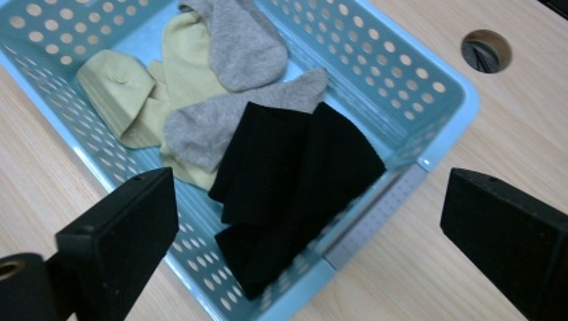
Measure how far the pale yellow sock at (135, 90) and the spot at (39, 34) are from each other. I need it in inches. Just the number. 3.1
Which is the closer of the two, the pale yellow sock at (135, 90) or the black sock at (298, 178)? black sock
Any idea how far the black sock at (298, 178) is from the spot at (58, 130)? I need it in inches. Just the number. 6.2
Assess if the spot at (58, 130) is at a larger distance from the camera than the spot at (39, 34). No.
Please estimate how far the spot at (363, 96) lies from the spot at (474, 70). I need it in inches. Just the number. 4.6
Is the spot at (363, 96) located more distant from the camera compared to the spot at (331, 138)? Yes.
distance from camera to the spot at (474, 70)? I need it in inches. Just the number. 11.1
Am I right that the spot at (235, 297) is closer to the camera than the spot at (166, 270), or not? Yes.
